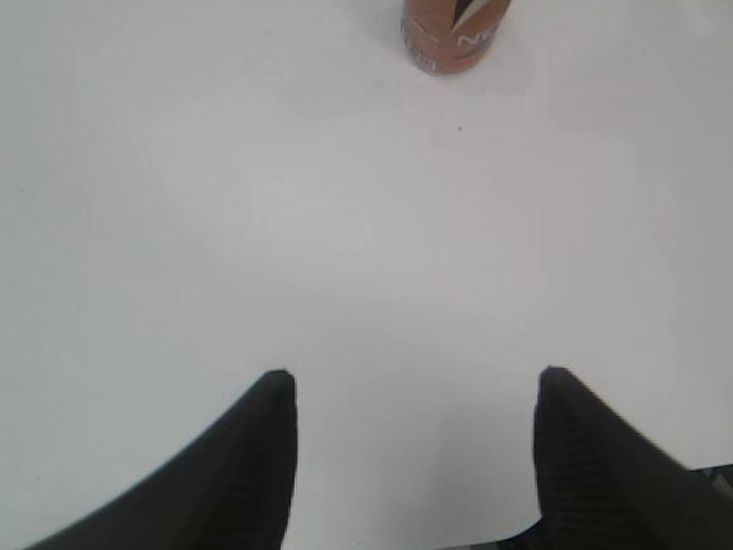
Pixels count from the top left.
The approach-axis offset between the TCP and the coffee @ <459, 18> is 23 cm.
The vertical component of the coffee @ <459, 18>'s offset from the gripper axis, in the wrist image, is 7 cm up.
In the left-right direction, the coffee @ <459, 18> is displaced from the claw by 2 cm to the right.
